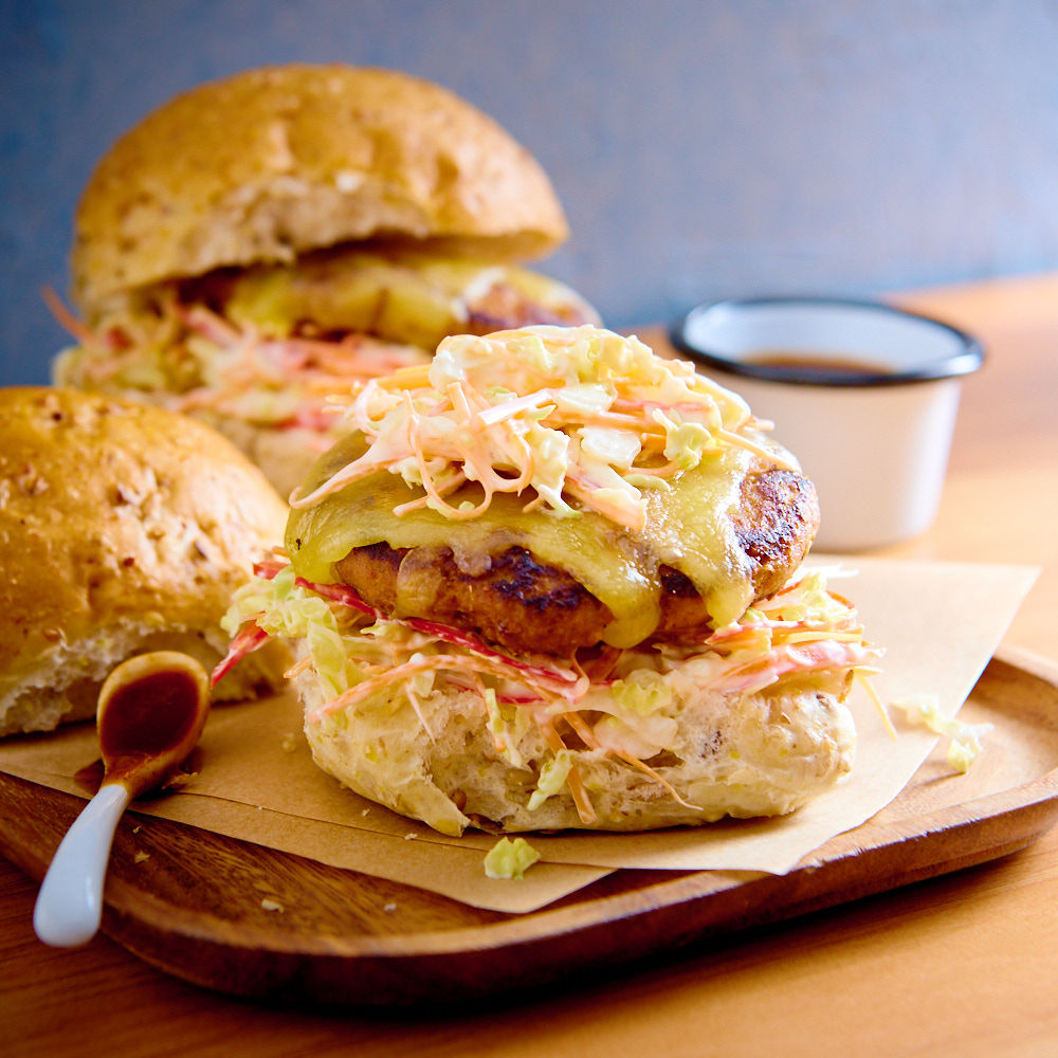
The bottom bun seen at (616, 790) is bigger or the top bun seen at (304, 179) is bigger? Answer in a sentence. The top bun is bigger.
What is the maximum extent of the cheese draped over patty seen at (548, 537)? Tell me briefly. Maybe 7.8 cm.
Compute the norm of the vector from the shredded cabbage seen at (545, 423) to the top bun seen at (304, 179). Tell me briefly. ~18.8 cm
Need depth of the burger patty seen at (568, 604) from the camera. Tell me briefly. Looks like 32.6 cm.
